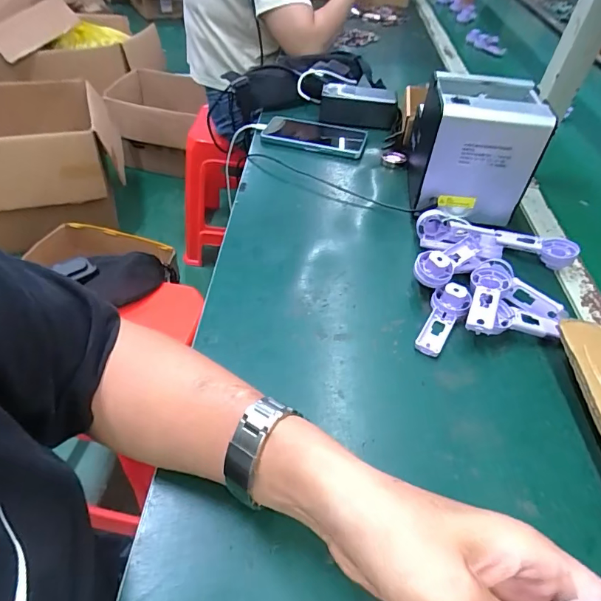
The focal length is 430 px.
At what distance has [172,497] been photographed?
31.7cm

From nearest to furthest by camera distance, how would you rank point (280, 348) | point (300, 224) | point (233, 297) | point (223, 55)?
point (280, 348) → point (233, 297) → point (300, 224) → point (223, 55)

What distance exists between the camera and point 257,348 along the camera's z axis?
0.418 m

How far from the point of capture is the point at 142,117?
5.401 feet

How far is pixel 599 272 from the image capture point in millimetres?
766

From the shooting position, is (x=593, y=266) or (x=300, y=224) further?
(x=593, y=266)

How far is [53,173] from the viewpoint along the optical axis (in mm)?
1307

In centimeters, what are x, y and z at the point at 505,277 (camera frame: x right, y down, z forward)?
(22.4, -2.5, 47.2)

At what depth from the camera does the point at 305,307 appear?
1.499ft

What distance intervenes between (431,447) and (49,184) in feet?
4.571

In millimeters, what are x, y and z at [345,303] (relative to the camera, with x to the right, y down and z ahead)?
(49, 4, 468)

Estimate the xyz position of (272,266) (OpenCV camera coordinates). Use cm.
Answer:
(-3.3, -3.9, 50.4)

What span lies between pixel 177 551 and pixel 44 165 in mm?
1329

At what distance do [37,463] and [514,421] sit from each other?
0.362 metres

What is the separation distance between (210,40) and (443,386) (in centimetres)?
98.4

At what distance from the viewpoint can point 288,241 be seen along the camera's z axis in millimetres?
541

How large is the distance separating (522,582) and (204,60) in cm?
120.5

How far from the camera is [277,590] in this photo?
0.279 meters

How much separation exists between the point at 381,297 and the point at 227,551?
0.955ft

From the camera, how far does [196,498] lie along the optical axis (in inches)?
12.53

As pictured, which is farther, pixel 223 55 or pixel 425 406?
pixel 223 55

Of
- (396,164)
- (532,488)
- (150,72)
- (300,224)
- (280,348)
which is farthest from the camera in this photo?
(150,72)

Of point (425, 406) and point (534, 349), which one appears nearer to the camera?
point (425, 406)
